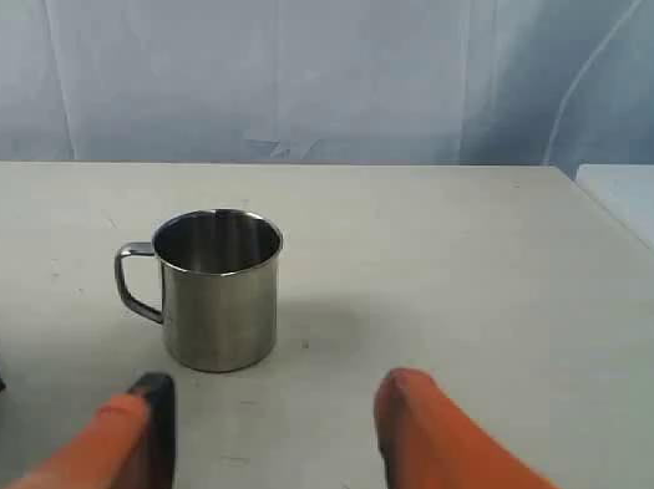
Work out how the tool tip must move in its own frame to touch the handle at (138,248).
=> 9.3 centimeters to the left, then 6.3 centimeters down, then 27.3 centimeters forward
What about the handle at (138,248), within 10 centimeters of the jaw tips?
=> Nope
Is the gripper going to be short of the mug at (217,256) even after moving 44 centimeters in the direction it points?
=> Nope
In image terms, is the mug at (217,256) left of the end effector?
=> Yep
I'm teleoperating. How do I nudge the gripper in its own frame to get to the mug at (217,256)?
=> 4.7 centimeters to the left, then 8.2 centimeters down, then 30.7 centimeters forward
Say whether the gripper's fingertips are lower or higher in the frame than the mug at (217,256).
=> Lower
